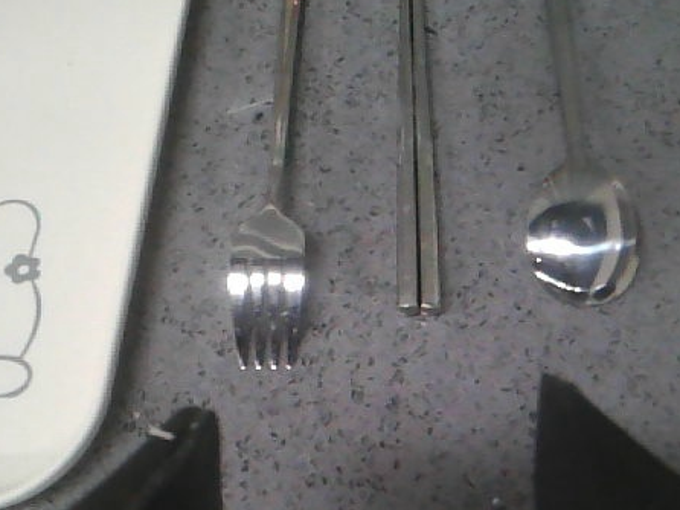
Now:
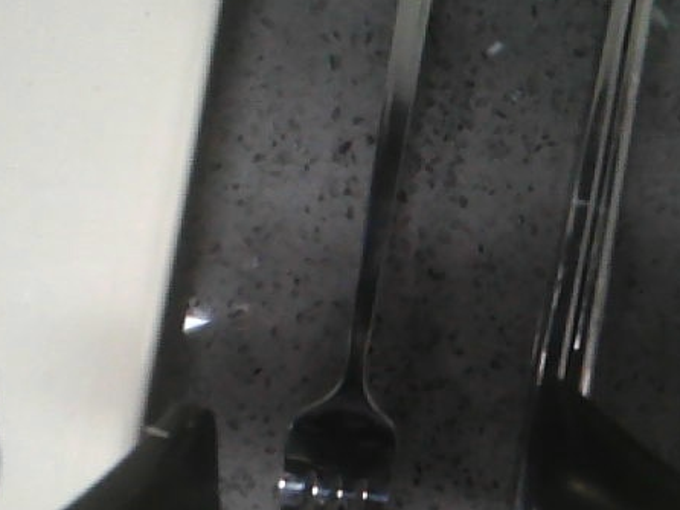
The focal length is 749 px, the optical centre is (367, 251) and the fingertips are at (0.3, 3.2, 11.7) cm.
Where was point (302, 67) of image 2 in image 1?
[230, 83]
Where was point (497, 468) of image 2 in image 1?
[387, 273]
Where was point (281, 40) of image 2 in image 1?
[217, 74]
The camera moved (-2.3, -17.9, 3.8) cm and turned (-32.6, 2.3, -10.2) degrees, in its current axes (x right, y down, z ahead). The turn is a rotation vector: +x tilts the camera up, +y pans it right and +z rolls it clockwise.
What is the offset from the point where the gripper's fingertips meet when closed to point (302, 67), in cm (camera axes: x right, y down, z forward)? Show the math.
In image 1: (230, 83)
Lens distortion: small
Without the rotation = (230, 83) rotated by (32.6, -2.3, 10.2) degrees = (231, -547)
Parallax in y = -547 − 67 = -614 px
Pixels from centre = -547 − 251 = -798 px
Depth = (focal length × move down − pixels from centre × move ahead) ÷ parallax = (749 × (-17.9) − (-798) × 3.8) ÷ (-614) = (-13407.1 − (-3032.4)) ÷ (-614) = -10374.7 ÷ (-614) = 16.9 cm
Right of the camera = (x − centre x) × depth ÷ focal length = (302 − 367) × 16.9 ÷ 749 = -1.5 cm
Down from the camera = (y − centre y) × depth ÷ focal length = (67 − 251) × 16.9 ÷ 749 = -4.2 cm
From the fingertips = (right, down, depth) − fingertips = (-1.5, -4.2, 16.9) − (0.3, 3.2, 11.7) = (-1.8, -7.4, 5.2) cm
If I closed now, would that point be between the fingertips? no
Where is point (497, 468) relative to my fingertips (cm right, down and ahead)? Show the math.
In image 1: (387, 273)
Lens distortion: small
Without the rotation = (387, 273) rotated by (32.6, -2.3, 10.2) degrees = (395, -194)
Parallax in y = -194 − 468 = -662 px
Pixels from centre = -194 − 251 = -445 px
Depth = (focal length × move down − pixels from centre × move ahead) ÷ parallax = (749 × (-17.9) − (-445) × 3.8) ÷ (-662) = (-13407.1 − (-1691)) ÷ (-662) = -11716.1 ÷ (-662) = 17.7 cm
Right of the camera = (x − centre x) × depth ÷ focal length = (497 − 367) × 17.7 ÷ 749 = 3.1 cm
Down from the camera = (y − centre y) × depth ÷ focal length = (468 − 251) × 17.7 ÷ 749 = 5.1 cm
From the fingertips = (right, down, depth) − fingertips = (3.1, 5.1, 17.7) − (0.3, 3.2, 11.7) = (2.8, 1.9, 6.0) cm
If I closed now, would that point be between the fingertips? no
